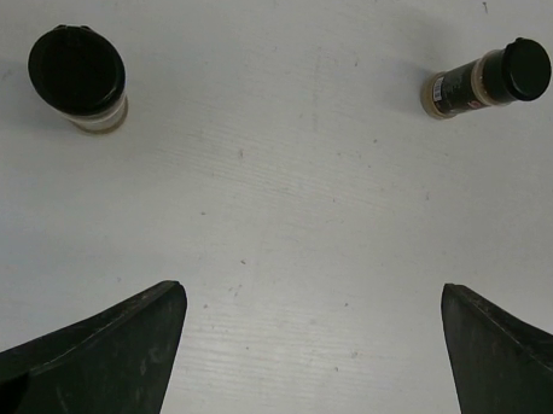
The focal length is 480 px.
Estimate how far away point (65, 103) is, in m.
0.217
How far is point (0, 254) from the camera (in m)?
0.303
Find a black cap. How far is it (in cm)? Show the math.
Location: (75, 65)
Endpoints: (46, 101), (107, 41)
Apparent size = sqrt((107 - 46)**2 + (101 - 41)**2) = 86 px
True size ~ 4.0 cm
Distance = focal length * true size / apparent size = 480 * 4.0 / 86 = 22.3 cm
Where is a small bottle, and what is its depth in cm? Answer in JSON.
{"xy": [514, 73], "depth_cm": 31.1}
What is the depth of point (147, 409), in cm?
12.2
